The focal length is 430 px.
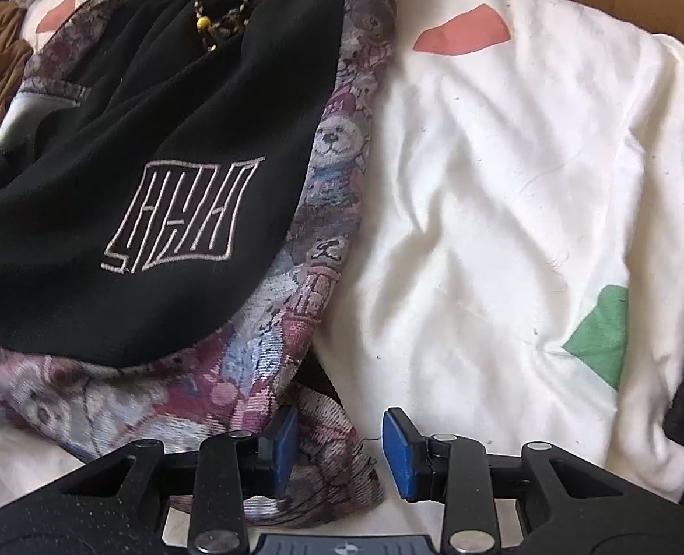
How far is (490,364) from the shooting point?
0.16m

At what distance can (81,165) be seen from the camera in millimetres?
213

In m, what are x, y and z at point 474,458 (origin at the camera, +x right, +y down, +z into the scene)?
(0.028, 0.038, 0.083)

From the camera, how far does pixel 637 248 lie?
170mm

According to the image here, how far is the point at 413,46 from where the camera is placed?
26.3 cm

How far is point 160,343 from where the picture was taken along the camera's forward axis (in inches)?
6.93

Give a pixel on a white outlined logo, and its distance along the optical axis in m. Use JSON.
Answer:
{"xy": [180, 216], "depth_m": 0.204}

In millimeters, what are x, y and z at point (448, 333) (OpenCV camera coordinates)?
(44, 23, 174)

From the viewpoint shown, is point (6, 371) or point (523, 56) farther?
point (523, 56)

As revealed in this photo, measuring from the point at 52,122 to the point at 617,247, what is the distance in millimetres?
442

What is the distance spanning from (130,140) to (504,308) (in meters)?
0.22

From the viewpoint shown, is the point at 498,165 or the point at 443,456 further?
the point at 498,165

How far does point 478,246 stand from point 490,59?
142mm

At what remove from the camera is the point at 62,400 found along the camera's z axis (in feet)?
0.58

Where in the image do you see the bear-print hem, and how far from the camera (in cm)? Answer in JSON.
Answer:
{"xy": [329, 443], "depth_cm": 15.5}

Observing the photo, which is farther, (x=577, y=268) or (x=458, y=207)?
(x=458, y=207)

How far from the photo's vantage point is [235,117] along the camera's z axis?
0.23 m

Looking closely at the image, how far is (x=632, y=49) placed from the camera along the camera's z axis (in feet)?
0.69

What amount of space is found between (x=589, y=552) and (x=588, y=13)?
0.34m

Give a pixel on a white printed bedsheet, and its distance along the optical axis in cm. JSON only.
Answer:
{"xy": [499, 181], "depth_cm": 20.2}
